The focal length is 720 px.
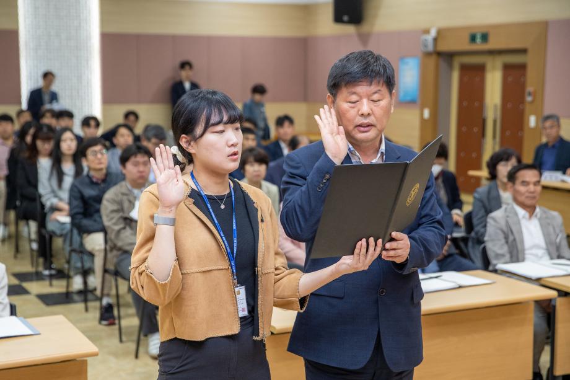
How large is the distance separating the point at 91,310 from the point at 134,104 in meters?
7.94

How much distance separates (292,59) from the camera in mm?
14188

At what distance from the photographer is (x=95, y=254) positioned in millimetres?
5363

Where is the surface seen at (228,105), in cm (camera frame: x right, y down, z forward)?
(-15, -22, 189)

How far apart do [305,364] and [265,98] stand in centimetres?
1206

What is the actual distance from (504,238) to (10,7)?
10094mm

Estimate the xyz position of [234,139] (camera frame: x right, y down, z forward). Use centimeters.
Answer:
(-13, -13, 186)

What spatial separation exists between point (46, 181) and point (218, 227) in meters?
4.90

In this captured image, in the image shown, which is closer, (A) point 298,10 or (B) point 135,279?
(B) point 135,279

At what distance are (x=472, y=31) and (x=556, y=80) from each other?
164cm

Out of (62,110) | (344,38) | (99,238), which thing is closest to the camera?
(99,238)

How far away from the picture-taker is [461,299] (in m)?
3.37

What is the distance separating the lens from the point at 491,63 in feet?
34.0

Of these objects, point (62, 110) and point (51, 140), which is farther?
point (62, 110)

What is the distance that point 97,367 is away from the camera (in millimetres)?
4309

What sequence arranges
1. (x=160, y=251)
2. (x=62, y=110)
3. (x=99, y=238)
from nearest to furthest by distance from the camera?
(x=160, y=251), (x=99, y=238), (x=62, y=110)

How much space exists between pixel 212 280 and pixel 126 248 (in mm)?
3150

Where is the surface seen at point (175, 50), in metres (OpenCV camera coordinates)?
(-2.02, -2.56, 13.23)

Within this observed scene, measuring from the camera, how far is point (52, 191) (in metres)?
6.33

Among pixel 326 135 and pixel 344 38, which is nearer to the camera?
pixel 326 135

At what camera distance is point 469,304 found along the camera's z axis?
10.8ft

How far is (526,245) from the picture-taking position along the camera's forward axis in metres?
4.54

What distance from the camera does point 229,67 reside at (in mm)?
13664
